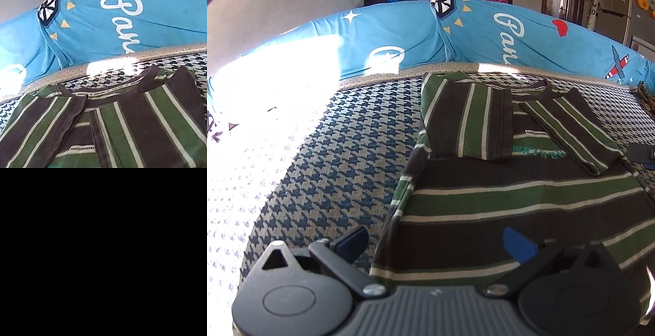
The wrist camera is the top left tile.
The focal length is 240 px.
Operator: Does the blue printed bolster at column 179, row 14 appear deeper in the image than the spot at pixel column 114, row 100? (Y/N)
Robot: Y.
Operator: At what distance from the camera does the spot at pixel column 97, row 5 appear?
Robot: Roughly 50.5 cm.
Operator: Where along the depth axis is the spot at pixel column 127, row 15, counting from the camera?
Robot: Roughly 49.7 cm.
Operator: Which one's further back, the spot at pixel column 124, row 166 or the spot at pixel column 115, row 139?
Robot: The spot at pixel column 115, row 139.
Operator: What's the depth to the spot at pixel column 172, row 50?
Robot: Roughly 46.7 cm.
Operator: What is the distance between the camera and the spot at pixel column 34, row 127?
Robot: Roughly 37.5 cm.
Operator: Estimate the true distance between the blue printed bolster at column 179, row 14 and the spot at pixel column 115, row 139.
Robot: Roughly 32.0 cm.
